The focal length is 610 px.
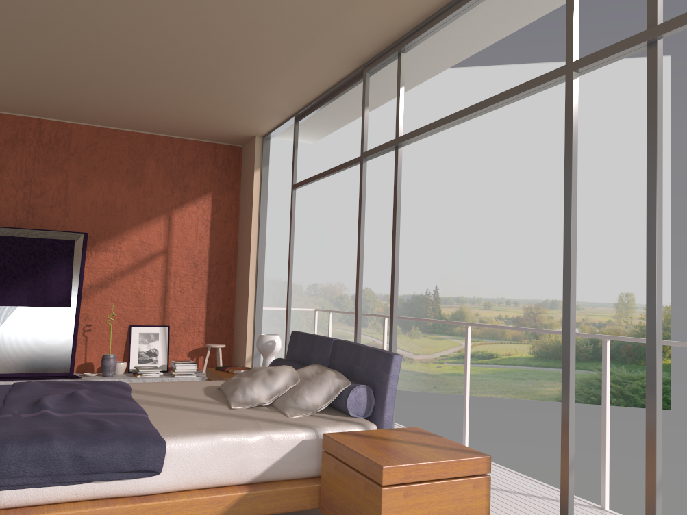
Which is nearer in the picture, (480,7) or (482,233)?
(480,7)

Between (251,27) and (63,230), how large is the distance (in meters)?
3.87

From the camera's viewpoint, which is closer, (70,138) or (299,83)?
(299,83)

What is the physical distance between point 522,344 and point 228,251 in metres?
17.2

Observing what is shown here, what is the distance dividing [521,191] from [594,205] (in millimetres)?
2622

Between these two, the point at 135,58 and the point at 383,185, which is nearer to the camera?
the point at 135,58

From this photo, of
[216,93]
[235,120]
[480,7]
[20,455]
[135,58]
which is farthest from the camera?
[235,120]

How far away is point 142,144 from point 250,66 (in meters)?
2.80

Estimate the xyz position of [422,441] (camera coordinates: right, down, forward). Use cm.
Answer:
(39, 90, 297)

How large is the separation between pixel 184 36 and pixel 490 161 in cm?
2009

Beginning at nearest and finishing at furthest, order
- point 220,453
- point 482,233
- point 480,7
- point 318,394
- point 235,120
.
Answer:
point 220,453 < point 318,394 < point 480,7 < point 235,120 < point 482,233

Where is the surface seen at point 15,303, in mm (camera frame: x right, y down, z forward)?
(-3411, 474, 6313)

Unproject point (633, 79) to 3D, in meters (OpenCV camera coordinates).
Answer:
(10.62, -6.52, 22.26)

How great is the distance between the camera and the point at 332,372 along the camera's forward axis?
3.70 meters

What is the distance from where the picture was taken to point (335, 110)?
20.5 feet

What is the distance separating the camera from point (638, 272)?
21779 millimetres

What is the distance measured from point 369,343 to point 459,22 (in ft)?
67.1

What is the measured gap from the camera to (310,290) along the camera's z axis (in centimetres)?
2476

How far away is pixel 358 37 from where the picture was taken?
175 inches

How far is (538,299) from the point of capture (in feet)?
74.0

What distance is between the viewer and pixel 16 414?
10.1 ft

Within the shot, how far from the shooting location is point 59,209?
6.93m

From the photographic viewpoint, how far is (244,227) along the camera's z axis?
24.8 feet
